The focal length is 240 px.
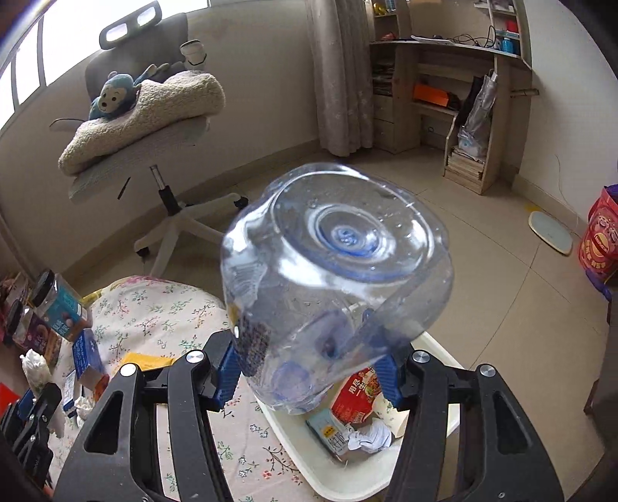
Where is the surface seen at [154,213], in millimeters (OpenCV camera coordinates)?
(-838, -214, 1088)

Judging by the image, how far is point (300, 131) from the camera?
1307 mm

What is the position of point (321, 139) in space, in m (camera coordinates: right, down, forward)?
(0.072, -0.652, 1.272)

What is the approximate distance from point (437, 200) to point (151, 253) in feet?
4.318

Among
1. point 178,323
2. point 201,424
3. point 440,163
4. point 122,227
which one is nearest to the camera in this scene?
point 201,424

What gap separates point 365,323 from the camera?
0.206 feet

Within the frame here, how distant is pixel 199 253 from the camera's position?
0.863 meters

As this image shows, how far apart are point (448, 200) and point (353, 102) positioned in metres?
0.700

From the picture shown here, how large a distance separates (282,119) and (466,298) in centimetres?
125.5

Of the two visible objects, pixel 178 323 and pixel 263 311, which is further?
pixel 178 323

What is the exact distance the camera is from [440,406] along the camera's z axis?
0.050m

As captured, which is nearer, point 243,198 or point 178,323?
point 178,323

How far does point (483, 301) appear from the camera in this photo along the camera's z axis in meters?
0.553

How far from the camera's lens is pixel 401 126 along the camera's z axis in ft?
3.971

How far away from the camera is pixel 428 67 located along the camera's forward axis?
3.132 ft

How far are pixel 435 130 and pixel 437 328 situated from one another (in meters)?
1.375

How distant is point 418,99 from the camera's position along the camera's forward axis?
3.595ft

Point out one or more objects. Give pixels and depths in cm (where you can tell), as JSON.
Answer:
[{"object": "empty clear plastic bottle", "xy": [336, 294]}, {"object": "red packet", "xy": [355, 398], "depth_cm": 39.8}, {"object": "white trash bin", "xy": [348, 483]}]
